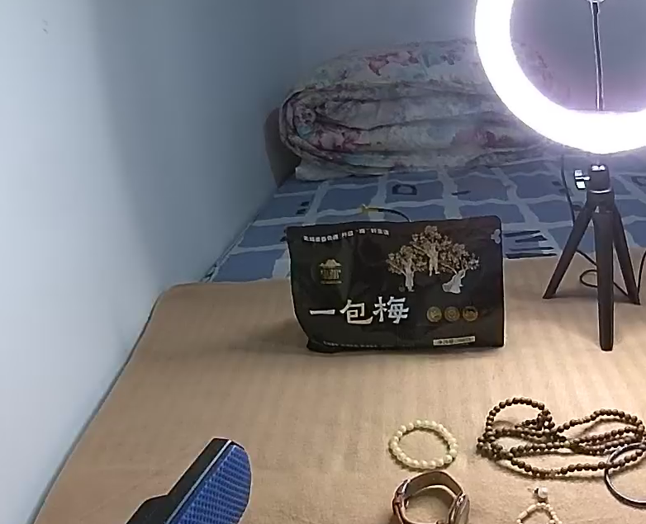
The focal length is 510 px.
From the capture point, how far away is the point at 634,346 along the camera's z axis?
484 mm

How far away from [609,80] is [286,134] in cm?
92.5

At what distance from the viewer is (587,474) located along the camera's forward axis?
1.131 ft

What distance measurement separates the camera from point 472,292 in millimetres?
522

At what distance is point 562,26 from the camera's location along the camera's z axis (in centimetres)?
146.4

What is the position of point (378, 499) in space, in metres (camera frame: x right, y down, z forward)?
(0.038, 0.191, 0.378)

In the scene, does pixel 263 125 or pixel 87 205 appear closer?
pixel 87 205

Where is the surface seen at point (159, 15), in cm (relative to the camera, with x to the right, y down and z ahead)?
(-29.5, -40.4, 75.1)

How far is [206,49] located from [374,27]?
0.834m

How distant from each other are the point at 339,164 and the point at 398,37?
1.989 ft

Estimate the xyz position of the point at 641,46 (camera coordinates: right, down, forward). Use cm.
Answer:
(106.0, -80.1, 142.4)

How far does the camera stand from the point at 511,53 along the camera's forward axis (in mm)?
456

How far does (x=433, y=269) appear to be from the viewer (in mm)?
532

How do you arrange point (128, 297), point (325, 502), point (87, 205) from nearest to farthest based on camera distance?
point (325, 502) → point (87, 205) → point (128, 297)

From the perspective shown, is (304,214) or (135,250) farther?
(304,214)

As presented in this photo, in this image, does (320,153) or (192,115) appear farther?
(320,153)

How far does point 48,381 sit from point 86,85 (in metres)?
0.358

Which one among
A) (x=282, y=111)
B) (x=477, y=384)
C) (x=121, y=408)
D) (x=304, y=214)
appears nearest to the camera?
(x=477, y=384)

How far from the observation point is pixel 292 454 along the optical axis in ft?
1.454

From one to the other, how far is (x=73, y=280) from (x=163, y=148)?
307mm

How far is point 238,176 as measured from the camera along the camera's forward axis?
1.101 metres

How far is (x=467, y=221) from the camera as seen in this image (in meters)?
0.507

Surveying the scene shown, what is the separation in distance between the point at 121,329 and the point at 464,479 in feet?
1.598
